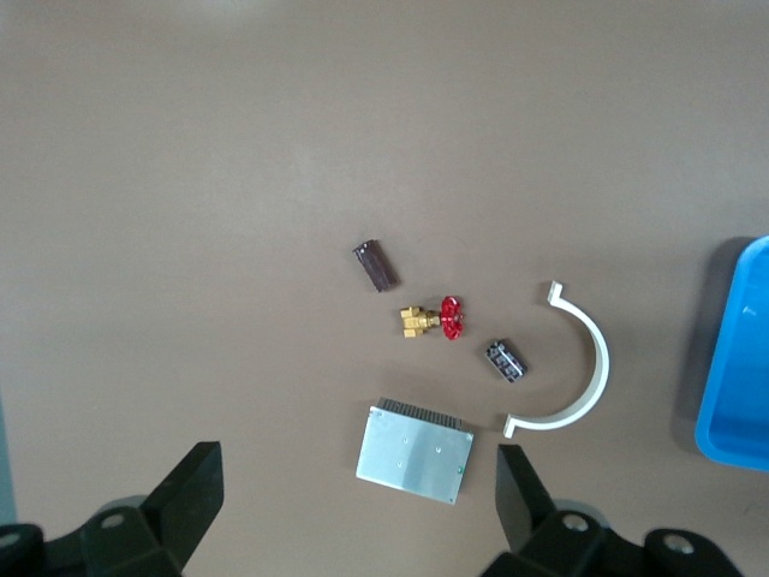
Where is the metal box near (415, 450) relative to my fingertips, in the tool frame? Right 4.3cm; down 16.6cm; forward 39.6cm.
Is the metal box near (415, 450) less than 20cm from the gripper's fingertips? No.
